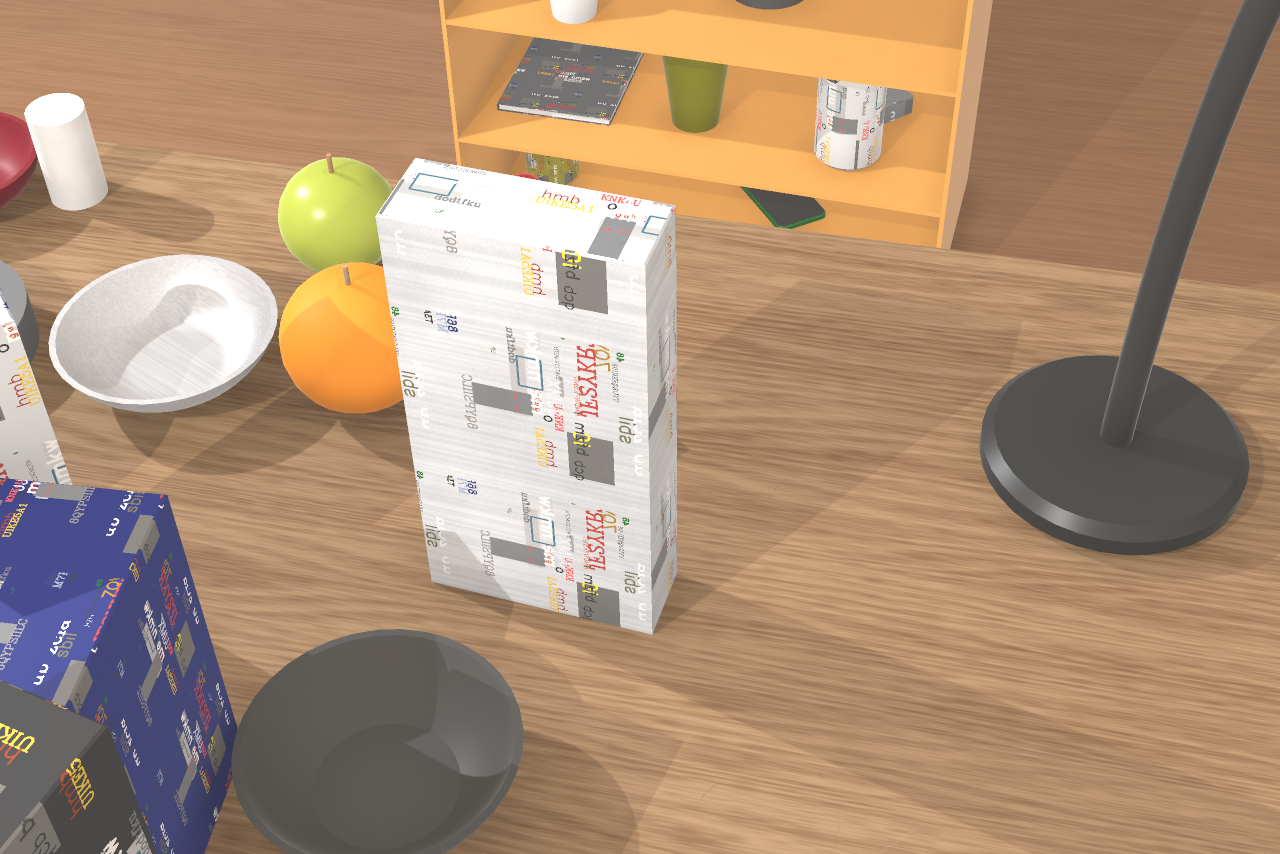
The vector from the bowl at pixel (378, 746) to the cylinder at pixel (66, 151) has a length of 39.9 cm.
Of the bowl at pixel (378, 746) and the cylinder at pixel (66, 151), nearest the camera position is the bowl.
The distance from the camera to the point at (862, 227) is 231.2 cm.
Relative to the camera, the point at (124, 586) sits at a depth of 55.8 cm.
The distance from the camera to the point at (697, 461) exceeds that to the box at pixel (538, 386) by 15.2 cm.
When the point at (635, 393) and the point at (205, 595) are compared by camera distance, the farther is the point at (205, 595).
